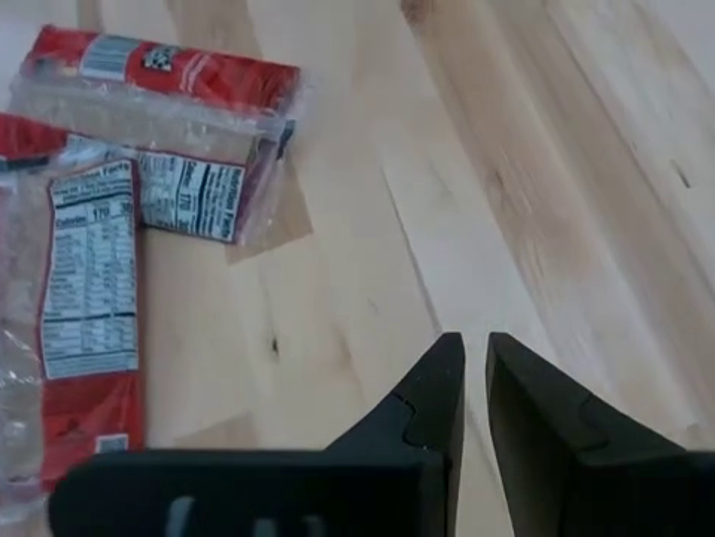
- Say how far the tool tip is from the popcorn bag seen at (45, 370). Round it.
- around 22cm
